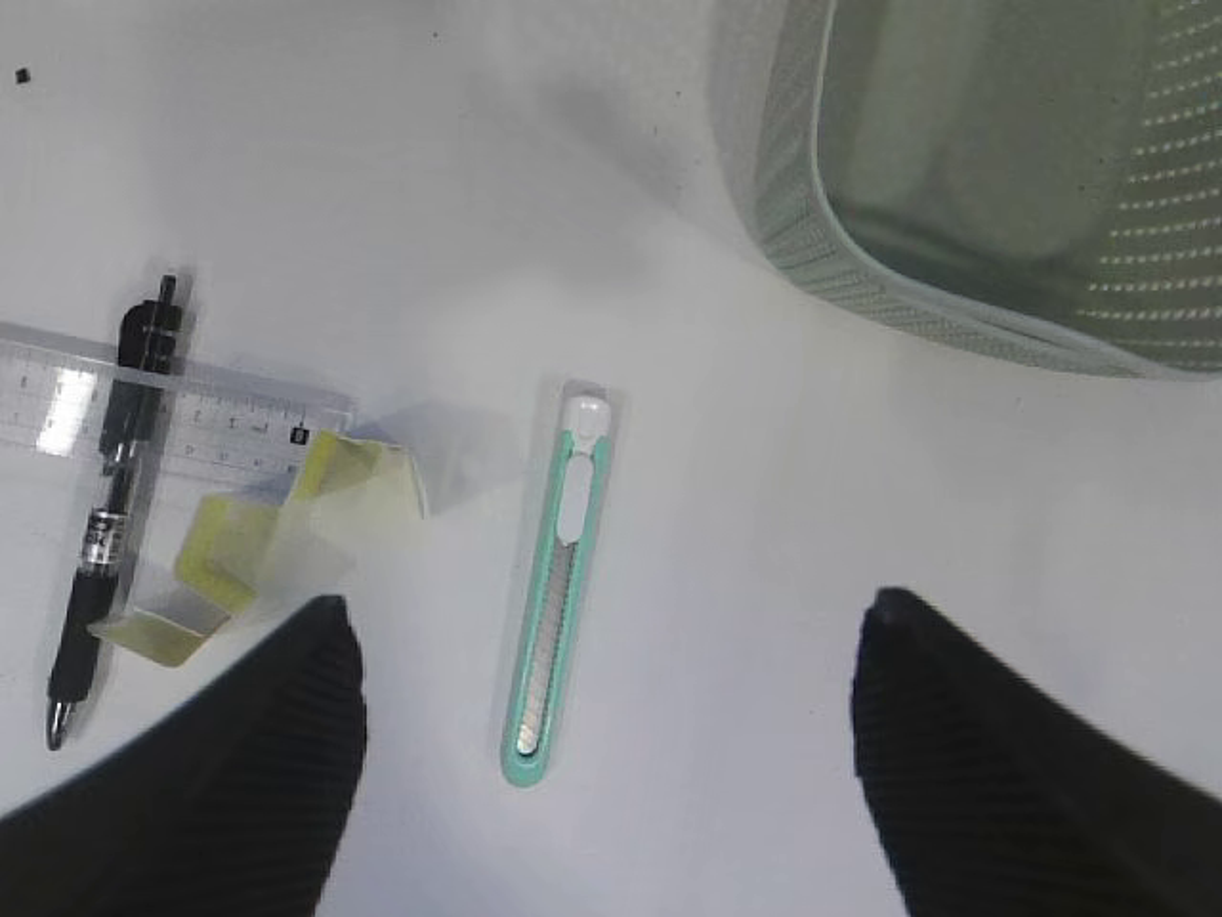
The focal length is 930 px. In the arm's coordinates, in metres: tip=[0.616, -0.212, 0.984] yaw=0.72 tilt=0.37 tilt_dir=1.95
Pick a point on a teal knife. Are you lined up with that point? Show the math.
Teal knife: pixel (556, 593)
Where the gripper would land: (519, 457)
Error right in the picture ≈ 0.011 m
Error up in the picture ≈ -0.043 m
Picture right, in the arm's axes = (cos(yaw), sin(yaw)) = (cos(0.72), sin(0.72)) = (0.752, 0.659)
Picture up, in the arm's axes = (-sin(yaw), cos(yaw)) = (-0.659, 0.752)
Move = error right * picture right + error up * picture up = 0.011 * (0.752, 0.659) + (-0.043) * (-0.659, 0.752) = (0.037, -0.025) m
New position = tip + move = (0.616, -0.212) + (0.037, -0.025) = (0.653, -0.237) m
Distance to move = sqrt(0.037^2 + (-0.025)^2) = 0.045 m
Lined up (within 0.02 m)? 0.045 >= 0.02, so no
